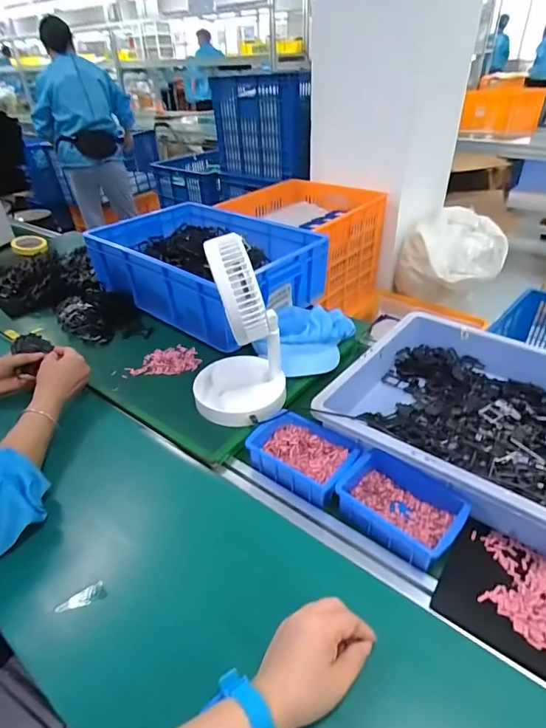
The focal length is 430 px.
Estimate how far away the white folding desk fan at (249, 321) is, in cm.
69.3
